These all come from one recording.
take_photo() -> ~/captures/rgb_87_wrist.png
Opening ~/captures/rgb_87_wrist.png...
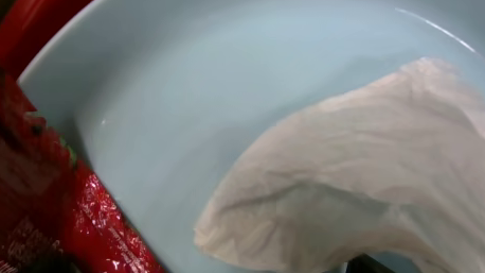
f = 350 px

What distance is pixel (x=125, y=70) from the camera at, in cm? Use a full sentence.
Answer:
The camera is separated from pixel (x=125, y=70) by 9.8 cm.
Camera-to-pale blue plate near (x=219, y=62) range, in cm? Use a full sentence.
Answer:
The pale blue plate near (x=219, y=62) has a depth from the camera of 10.1 cm.
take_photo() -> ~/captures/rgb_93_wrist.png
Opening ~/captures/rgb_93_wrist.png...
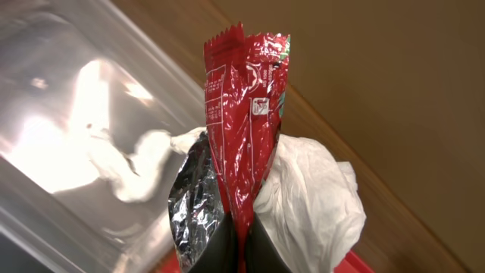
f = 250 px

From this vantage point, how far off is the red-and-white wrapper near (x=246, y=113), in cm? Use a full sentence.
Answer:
From the viewpoint of this photo, the red-and-white wrapper near (x=246, y=113) is 8.7 cm away.
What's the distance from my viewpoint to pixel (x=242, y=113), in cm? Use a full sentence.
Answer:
Pixel (x=242, y=113) sits 8.7 cm from the camera.
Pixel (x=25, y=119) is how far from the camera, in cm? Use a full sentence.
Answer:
Pixel (x=25, y=119) appears at a camera distance of 27.7 cm.
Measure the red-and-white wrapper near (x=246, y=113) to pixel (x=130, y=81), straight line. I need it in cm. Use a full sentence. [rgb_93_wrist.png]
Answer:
Between the red-and-white wrapper near (x=246, y=113) and pixel (x=130, y=81), the distance is 28.8 cm.
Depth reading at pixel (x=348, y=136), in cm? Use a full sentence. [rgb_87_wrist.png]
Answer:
The depth at pixel (x=348, y=136) is 10.3 cm.
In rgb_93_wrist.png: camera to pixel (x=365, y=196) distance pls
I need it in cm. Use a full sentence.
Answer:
Pixel (x=365, y=196) appears at a camera distance of 41.0 cm.
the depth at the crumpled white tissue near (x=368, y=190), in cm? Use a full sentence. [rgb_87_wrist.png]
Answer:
The crumpled white tissue near (x=368, y=190) appears at a camera distance of 10.3 cm.
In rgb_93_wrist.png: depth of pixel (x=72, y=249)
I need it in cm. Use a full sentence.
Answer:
Along the camera's viewing axis, pixel (x=72, y=249) is 26.4 cm out.
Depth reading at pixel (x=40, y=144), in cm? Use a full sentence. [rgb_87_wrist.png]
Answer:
Along the camera's viewing axis, pixel (x=40, y=144) is 8.4 cm out.
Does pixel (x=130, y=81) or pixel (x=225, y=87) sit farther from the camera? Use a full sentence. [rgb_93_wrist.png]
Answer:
From the camera's viewpoint, the farther of pixel (x=130, y=81) and pixel (x=225, y=87) is pixel (x=130, y=81).
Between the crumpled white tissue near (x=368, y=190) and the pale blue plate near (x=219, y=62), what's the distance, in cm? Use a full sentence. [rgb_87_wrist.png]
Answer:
The crumpled white tissue near (x=368, y=190) and the pale blue plate near (x=219, y=62) sit about 5.7 cm from each other.
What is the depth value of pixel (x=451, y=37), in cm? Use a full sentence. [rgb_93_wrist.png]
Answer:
Relative to the camera, pixel (x=451, y=37) sits at a depth of 22.1 cm.
